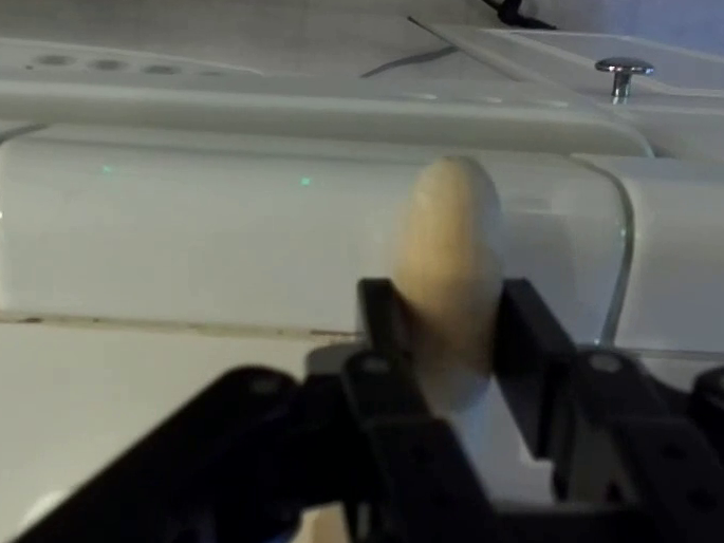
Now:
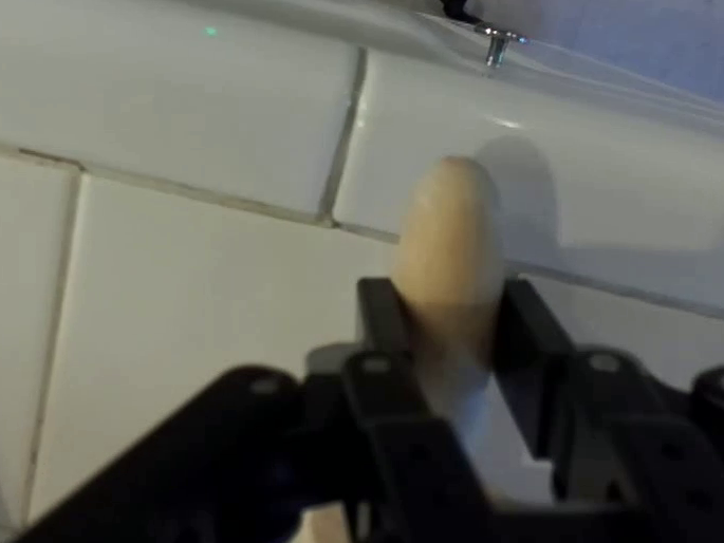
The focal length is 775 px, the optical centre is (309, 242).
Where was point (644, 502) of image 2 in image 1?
on the gripper
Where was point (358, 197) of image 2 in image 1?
[635, 323]
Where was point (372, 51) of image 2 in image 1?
[628, 185]
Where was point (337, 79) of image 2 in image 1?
[606, 221]
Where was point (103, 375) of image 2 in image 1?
hidden
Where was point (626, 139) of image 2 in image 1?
out of view
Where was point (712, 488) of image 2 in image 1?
on the gripper
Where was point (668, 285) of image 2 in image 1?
out of view
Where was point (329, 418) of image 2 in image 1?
on the gripper
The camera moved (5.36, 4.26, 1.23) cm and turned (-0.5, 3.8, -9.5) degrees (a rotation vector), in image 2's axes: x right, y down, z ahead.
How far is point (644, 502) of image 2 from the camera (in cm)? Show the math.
Same point in image 1: it moves with the camera, so can't triangulate
Depth by eye: about 8.9 cm
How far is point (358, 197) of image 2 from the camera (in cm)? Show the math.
Same point in image 1: (635, 323)
Lens distortion: small
Without the rotation = (635, 323) rotated by (0.5, -3.8, 9.5) degrees = (559, 361)
Shift in x = 559 - 358 = 201 px
Pixels from centre = 559 - 309 = 250 px
Depth = (focal length * move right - pixels from centre * move ahead) / shift = (775 * 5.36 - 250 * 1.23) / 201 = (4154 - 307.5) / 201 = 3846.5 / 201 = 19.1 cm
